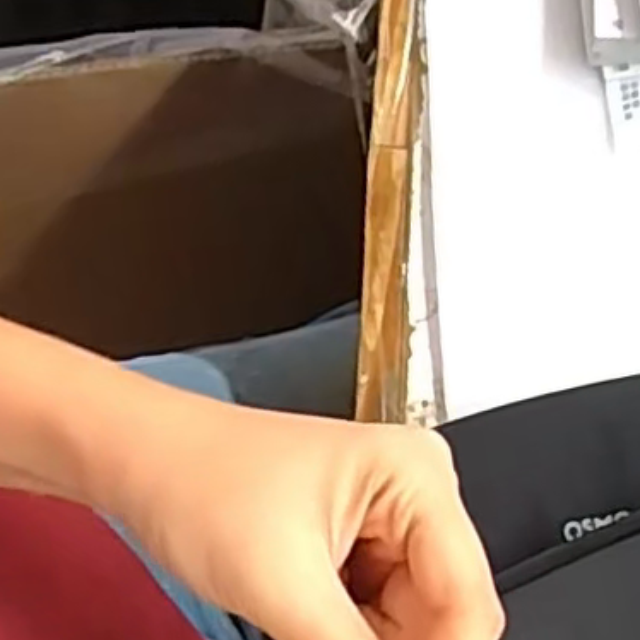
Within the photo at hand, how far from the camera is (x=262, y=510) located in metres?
0.24

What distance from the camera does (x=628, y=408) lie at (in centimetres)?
36.6

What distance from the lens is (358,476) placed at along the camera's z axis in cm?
24.3

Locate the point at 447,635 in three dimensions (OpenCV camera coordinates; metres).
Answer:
(0.028, 0.070, 0.219)

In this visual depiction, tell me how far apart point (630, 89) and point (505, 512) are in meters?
0.20

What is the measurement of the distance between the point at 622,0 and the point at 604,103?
0.04 m

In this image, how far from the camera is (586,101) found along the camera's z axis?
0.44 meters

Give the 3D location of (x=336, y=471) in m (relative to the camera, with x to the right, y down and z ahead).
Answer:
(0.004, 0.036, 0.244)

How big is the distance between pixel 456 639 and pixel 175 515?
73 mm

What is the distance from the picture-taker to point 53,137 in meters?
0.70

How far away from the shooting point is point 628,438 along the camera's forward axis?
0.36 meters

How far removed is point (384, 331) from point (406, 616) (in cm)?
19.1

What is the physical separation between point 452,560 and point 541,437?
14.9cm

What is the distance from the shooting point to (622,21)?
0.42 meters

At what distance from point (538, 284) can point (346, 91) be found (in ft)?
0.94

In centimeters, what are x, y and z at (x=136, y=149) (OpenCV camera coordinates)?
(-11.8, -10.9, 71.9)

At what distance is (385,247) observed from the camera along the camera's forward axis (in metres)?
0.43

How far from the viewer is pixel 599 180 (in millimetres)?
432
